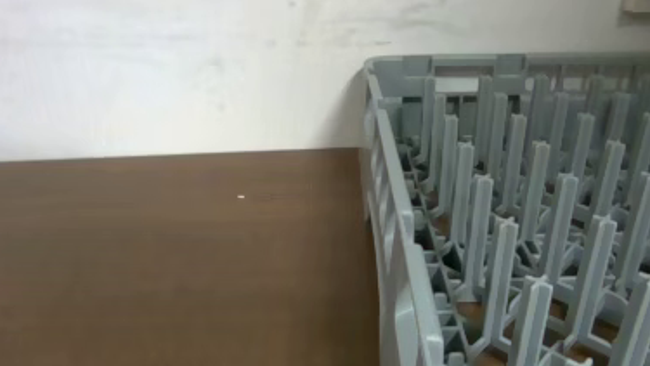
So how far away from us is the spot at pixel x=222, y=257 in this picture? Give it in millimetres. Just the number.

445

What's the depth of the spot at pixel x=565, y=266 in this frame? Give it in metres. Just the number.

0.396

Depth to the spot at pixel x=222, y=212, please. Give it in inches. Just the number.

20.0

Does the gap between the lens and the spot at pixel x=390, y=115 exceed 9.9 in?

yes

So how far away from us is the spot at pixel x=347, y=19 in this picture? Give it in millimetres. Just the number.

567

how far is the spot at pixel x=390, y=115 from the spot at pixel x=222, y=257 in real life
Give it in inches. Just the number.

8.3

